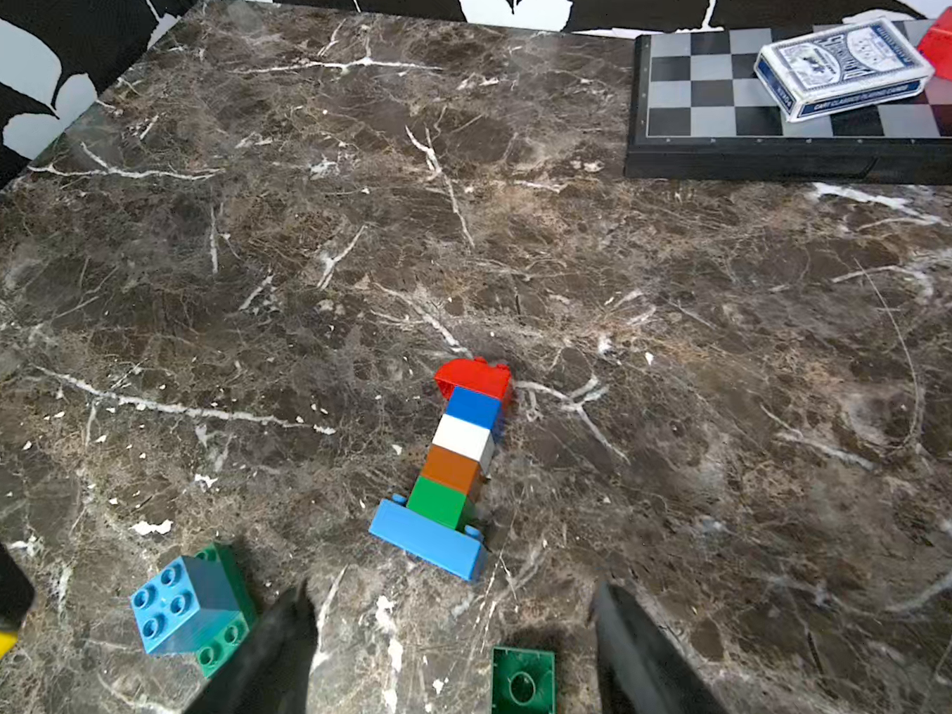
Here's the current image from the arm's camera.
Which horizontal way, in image terms, does the folded chessboard near (x=698, y=98) need to be moved to align with the gripper?
1) right
2) left
2
Quick question: if the gripper goes left, does it move away from the dark green brick near (x=522, y=689)?
1) Yes
2) No
1
Does moving the folded chessboard near (x=698, y=98) to where the dark green brick near (x=522, y=689) is mean moving it farther from the camera or closer to the camera?
1) closer
2) farther
1
Assuming the dark green brick near (x=522, y=689) stays put, should the folded chessboard near (x=698, y=98) be carried down or up in the picture to reach it?
1) down
2) up
1
